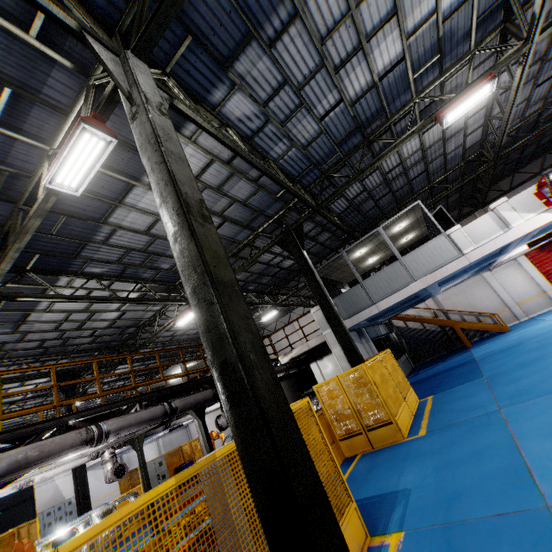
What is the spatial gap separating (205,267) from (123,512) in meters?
2.17

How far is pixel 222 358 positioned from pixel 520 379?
31.9 feet

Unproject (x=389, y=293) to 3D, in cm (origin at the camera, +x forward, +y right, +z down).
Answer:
(1240, 509, 79)

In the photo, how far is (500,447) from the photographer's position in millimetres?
5176

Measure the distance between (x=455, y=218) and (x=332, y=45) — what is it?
19.4 meters

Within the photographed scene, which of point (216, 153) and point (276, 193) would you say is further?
point (276, 193)

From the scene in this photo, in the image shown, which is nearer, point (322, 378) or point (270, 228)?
point (270, 228)

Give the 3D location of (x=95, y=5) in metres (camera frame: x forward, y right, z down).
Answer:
(4.59, -3.01, -4.50)

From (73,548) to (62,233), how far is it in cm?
866

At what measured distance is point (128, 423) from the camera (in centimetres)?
720

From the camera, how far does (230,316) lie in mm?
2664

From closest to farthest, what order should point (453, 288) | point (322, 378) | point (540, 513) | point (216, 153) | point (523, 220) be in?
point (540, 513)
point (216, 153)
point (523, 220)
point (322, 378)
point (453, 288)

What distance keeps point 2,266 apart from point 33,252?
1.57 m

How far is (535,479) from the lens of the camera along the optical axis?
3.97 m

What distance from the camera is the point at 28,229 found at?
20.8ft

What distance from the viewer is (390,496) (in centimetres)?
530

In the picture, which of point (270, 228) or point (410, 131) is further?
point (270, 228)

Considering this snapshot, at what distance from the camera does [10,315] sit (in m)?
10.6

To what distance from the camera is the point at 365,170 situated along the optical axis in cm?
1005

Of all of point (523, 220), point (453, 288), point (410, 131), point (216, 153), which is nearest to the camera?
point (216, 153)

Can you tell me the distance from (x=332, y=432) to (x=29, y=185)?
10681 mm

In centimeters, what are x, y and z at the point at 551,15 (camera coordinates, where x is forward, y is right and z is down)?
(883, 881, -835)

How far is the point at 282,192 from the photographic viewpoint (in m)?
11.0
